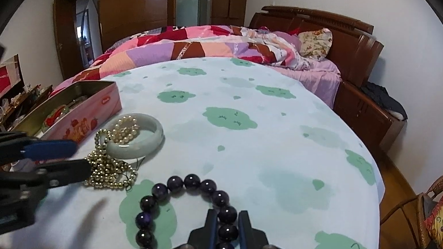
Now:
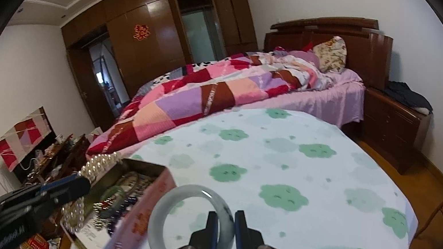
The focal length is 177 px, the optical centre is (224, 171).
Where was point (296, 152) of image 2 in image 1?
[252, 89]
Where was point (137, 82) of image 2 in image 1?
[114, 38]
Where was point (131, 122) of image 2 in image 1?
[97, 69]
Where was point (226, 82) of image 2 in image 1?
[201, 43]
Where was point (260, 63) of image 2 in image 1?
[240, 34]
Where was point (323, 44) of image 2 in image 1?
[310, 32]
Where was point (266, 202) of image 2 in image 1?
[209, 119]
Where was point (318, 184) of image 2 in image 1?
[270, 115]
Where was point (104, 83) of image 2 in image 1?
[82, 38]
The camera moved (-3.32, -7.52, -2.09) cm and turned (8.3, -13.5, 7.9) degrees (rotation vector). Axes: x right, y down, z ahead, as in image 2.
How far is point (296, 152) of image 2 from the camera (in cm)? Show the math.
Same point in image 1: (252, 89)
Lens distortion: too large to triangulate
Depth ~ 29.6 cm
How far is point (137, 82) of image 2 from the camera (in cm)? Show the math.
Same point in image 1: (114, 38)
Lens distortion: too large to triangulate
Depth ~ 263.9 cm
